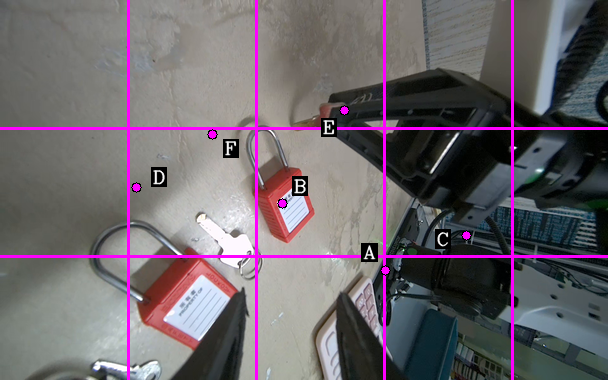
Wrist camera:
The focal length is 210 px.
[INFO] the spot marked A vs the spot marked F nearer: The spot marked F.
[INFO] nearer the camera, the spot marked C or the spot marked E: The spot marked E.
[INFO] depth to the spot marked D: 11.7 cm.
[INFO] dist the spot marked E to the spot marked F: 8.7 cm.
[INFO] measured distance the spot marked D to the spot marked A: 37.1 cm.
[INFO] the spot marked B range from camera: 16.7 cm.
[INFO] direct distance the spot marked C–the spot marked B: 69.7 cm.
